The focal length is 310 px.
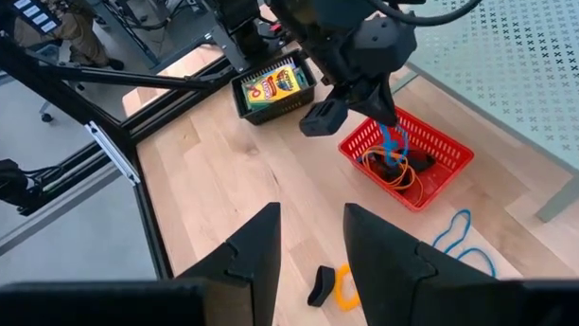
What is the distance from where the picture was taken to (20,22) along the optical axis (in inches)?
63.32

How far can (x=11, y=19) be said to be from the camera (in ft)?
5.214

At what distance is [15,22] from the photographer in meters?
1.606

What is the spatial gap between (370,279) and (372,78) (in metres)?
0.298

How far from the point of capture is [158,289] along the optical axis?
33mm

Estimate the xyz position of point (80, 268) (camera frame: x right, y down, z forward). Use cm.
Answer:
(-113.5, 57.3, 164.3)

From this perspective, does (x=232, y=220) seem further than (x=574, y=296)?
Yes

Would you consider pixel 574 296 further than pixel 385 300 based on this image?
No

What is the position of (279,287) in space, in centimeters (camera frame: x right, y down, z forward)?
(-1.5, 18.4, 45.3)

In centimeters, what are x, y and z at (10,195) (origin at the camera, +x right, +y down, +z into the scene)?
(-59.7, 7.0, 64.7)

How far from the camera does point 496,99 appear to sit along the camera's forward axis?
13.74 inches

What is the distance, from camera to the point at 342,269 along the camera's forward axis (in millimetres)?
440

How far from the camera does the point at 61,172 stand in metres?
0.703

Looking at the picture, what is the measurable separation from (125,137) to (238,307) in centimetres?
73.3

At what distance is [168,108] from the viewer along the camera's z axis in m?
0.706

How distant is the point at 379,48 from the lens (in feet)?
0.948

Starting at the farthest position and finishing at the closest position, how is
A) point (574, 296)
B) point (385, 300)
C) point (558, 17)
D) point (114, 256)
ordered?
point (114, 256)
point (558, 17)
point (385, 300)
point (574, 296)

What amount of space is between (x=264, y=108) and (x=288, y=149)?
0.284ft

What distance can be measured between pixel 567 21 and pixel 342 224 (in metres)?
0.381

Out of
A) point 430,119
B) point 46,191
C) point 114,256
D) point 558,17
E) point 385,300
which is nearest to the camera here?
point 385,300

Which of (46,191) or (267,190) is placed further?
(46,191)

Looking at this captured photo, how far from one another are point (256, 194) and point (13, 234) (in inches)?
88.16
